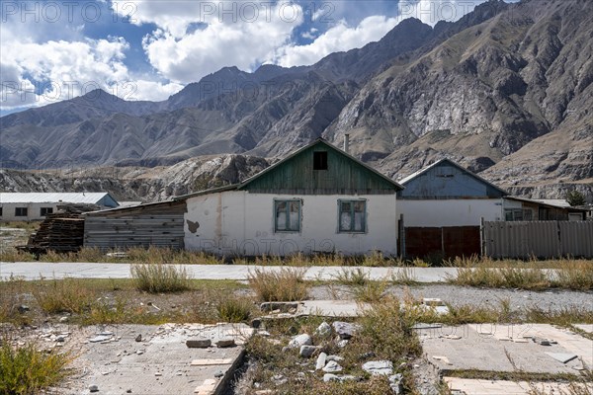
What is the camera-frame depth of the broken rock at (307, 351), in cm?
662.1
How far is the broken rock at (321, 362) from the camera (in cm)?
634.0
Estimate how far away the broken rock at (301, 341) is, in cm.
702.0
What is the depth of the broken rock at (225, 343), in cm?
665.2
